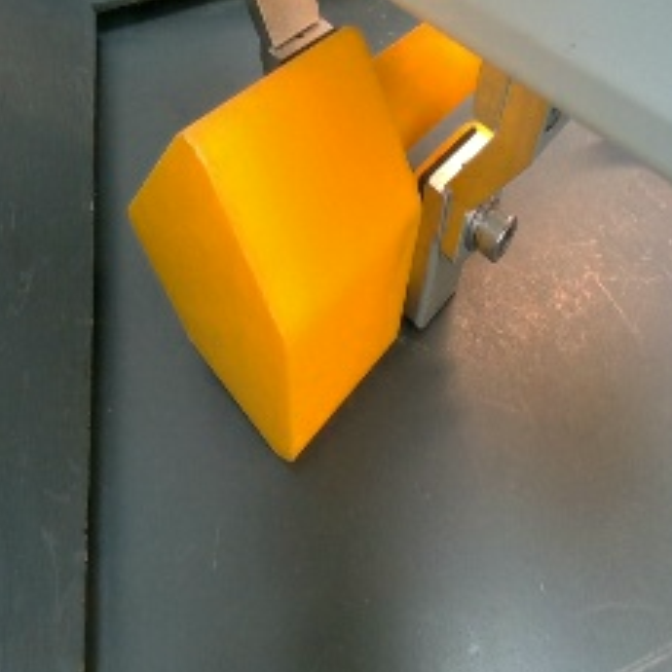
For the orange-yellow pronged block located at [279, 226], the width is three inches.
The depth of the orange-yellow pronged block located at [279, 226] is four inches.
